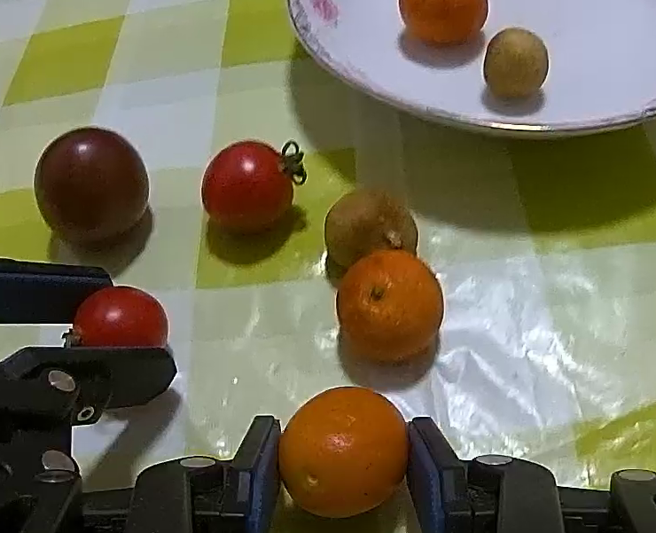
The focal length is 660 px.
Estimate the distance between the camera and the spot at (389, 407).
A: 0.14 m
B: 0.29 m
=> A
Estimate the distance between the camera and the spot at (68, 402).
A: 0.14 m
B: 0.23 m
=> A
Estimate the distance between the camera and the spot at (490, 343).
A: 0.02 m
B: 0.10 m
C: 0.19 m
D: 0.05 m
=> C
Estimate the distance between the camera and the spot at (633, 340).
A: 0.18 m
B: 0.34 m
=> A
Estimate the distance between the camera and the spot at (57, 93).
A: 0.29 m
B: 0.15 m
=> A
